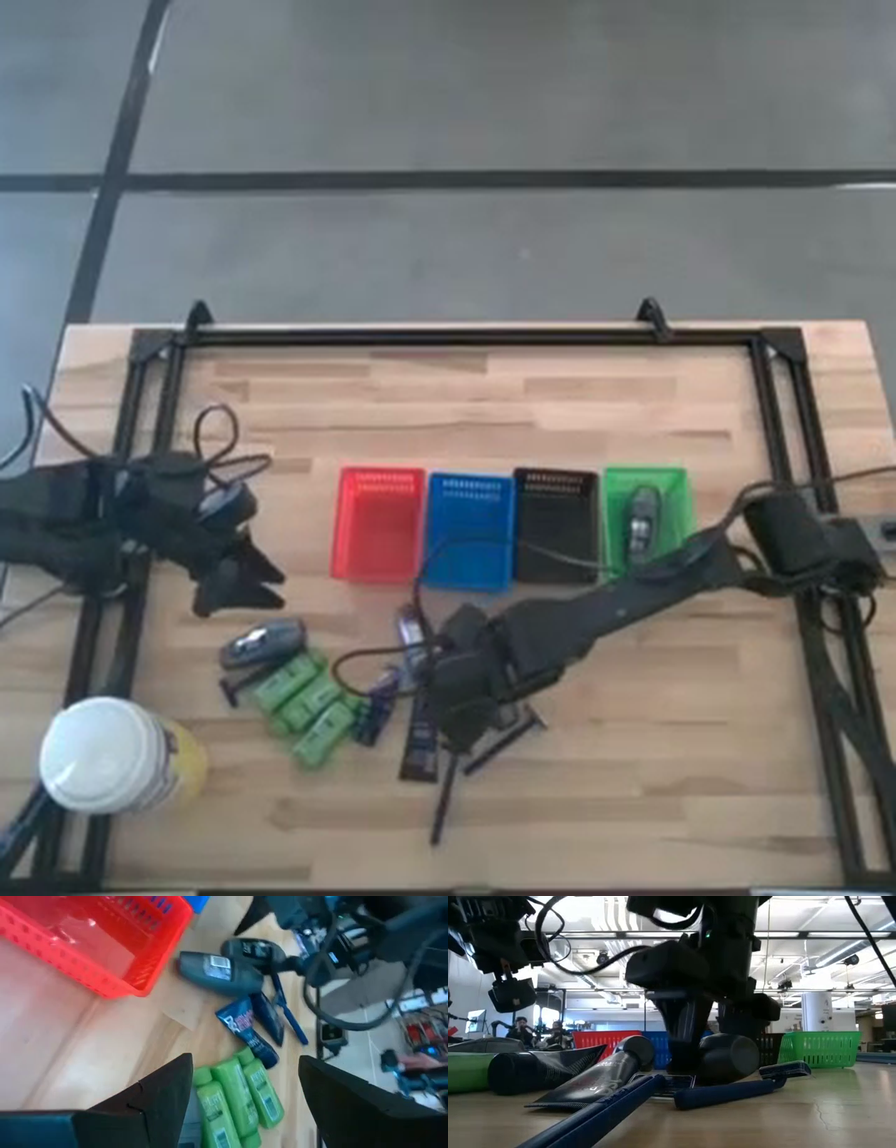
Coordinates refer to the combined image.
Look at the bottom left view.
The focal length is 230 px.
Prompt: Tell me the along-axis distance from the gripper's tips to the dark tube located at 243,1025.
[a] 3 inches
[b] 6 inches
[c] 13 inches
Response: b

